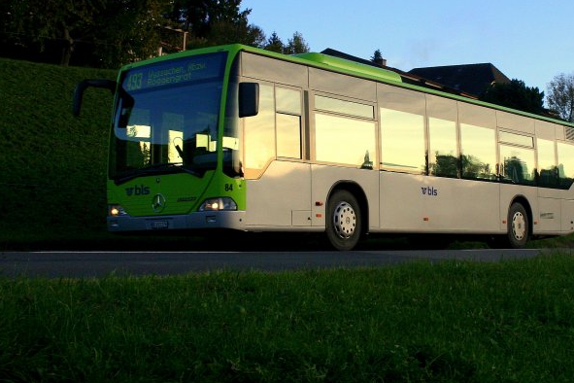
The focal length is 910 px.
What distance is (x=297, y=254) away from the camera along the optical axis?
575 inches

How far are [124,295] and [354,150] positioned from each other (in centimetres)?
1049

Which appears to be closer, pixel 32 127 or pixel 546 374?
pixel 546 374

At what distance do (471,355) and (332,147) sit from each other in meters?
10.6

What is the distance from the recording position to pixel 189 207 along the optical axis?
14.5 m

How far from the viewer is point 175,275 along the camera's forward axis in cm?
819

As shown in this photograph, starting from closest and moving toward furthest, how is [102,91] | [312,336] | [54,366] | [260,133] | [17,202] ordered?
[54,366], [312,336], [260,133], [17,202], [102,91]

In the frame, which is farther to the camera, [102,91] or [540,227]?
[102,91]

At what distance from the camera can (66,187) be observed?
23184 mm

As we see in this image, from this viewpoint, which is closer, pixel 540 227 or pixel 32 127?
pixel 540 227

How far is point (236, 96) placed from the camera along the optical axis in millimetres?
14314

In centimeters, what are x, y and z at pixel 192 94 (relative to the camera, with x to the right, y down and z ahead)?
(-151, -156, 1473)

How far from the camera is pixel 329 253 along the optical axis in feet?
48.5

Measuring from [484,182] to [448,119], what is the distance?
1959 mm

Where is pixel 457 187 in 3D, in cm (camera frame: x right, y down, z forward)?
(369, -9, 1940)

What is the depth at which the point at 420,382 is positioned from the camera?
17.6 ft

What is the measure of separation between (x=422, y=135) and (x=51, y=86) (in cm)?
1650

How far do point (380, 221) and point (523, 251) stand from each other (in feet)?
9.77

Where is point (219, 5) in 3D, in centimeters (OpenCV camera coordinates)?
(-303, -832, 4063)

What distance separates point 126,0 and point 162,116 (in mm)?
24474

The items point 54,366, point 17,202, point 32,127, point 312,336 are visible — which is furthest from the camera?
point 32,127

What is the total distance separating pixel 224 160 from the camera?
14.2 metres

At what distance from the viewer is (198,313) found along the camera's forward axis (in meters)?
6.10
